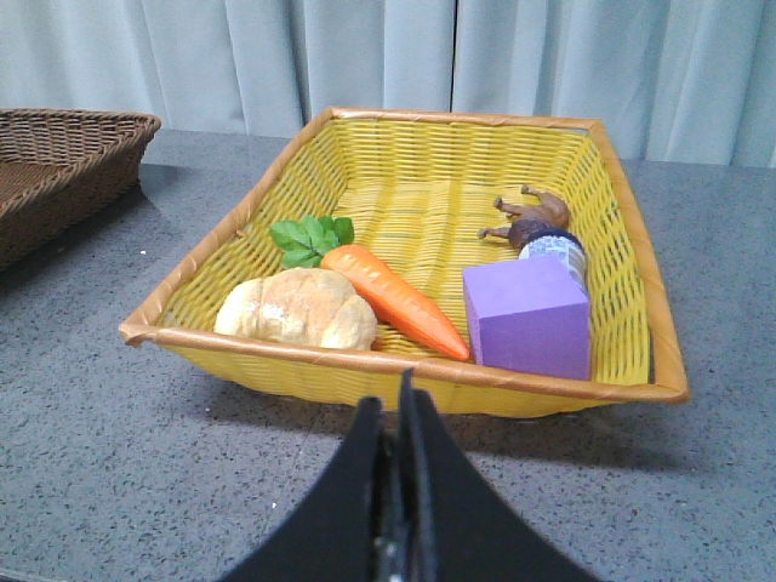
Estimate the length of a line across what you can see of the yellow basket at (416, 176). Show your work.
True size ≈ 29.9 cm
Opposite edges: (192, 251), (658, 273)
Size in pixels = sqrt((658 - 192)^2 + (273 - 251)^2) = 467 px
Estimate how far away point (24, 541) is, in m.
0.289
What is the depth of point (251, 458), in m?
0.332
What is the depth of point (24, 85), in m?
0.871
